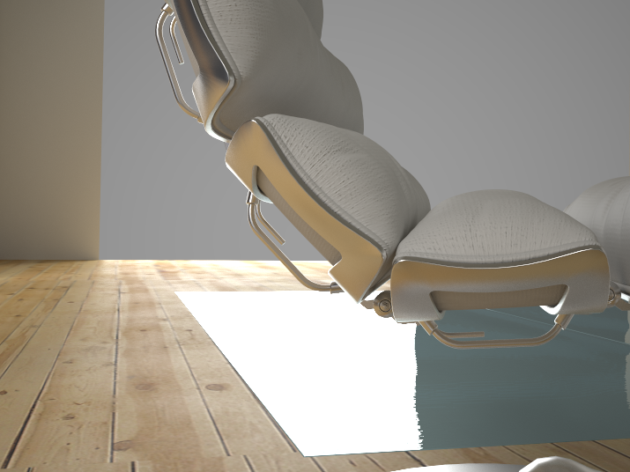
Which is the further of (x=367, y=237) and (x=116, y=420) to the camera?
(x=116, y=420)

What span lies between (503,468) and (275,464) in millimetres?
319

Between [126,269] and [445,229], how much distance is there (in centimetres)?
460

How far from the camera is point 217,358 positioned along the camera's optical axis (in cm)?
181

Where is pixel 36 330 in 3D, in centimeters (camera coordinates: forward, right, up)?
(220, -78, -27)

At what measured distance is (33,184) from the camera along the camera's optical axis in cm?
573

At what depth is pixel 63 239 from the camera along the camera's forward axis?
19.0ft

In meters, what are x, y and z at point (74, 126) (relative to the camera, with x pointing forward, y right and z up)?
(5.79, -1.80, 0.82)

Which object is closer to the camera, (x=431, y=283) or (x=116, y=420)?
(x=431, y=283)

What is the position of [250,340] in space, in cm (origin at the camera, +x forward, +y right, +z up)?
(210, -17, -28)

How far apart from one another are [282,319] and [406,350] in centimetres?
66

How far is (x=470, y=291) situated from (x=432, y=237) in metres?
0.04

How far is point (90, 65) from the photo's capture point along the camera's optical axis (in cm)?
581

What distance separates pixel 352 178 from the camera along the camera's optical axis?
0.48 m

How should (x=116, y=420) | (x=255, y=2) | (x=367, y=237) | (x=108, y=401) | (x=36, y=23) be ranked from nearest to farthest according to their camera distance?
(x=367, y=237), (x=255, y=2), (x=116, y=420), (x=108, y=401), (x=36, y=23)

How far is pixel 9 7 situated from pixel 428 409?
17.5ft

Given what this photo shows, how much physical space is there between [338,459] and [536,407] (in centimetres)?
48

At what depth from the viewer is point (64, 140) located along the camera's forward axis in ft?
19.0

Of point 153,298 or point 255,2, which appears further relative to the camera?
point 153,298

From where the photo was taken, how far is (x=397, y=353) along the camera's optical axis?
1.93m

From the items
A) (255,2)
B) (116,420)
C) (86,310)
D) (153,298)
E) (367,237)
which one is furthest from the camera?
(153,298)

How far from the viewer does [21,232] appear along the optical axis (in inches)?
225

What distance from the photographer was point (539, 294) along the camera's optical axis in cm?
48
